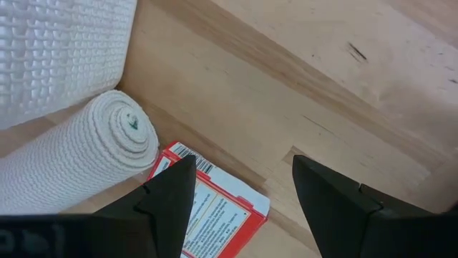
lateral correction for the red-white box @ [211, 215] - Left by 2.1 cm.
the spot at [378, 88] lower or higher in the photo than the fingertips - Higher.
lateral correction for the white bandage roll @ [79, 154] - Left by 9.0 cm.
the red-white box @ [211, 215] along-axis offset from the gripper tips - 2.3 cm.
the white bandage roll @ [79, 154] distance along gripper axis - 1.5 cm.
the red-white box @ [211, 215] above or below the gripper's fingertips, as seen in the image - Below.
